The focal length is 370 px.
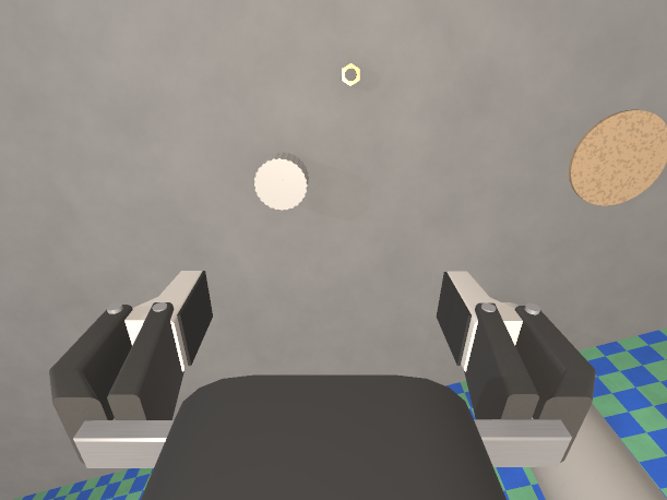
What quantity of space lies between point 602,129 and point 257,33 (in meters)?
0.334

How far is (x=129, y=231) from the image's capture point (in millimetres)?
401

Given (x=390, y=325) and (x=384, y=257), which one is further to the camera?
(x=390, y=325)

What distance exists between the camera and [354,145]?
363 millimetres

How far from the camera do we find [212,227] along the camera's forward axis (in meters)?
0.400

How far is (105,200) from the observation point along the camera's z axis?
1.264ft

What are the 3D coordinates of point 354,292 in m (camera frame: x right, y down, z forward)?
(0.025, 0.050, 0.437)

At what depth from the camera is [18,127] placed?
1.157ft

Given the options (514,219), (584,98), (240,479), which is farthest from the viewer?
(514,219)

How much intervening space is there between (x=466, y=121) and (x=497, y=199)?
0.293ft

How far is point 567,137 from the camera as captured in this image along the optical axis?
362mm

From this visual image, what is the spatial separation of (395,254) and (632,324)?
1.039ft

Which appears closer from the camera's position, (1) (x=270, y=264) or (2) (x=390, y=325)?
(1) (x=270, y=264)

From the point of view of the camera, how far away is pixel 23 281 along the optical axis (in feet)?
1.400

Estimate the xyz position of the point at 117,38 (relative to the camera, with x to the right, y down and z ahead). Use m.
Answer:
(-0.190, -0.185, 0.322)

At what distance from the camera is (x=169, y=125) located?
1.159ft

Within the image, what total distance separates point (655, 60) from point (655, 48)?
1.0 cm

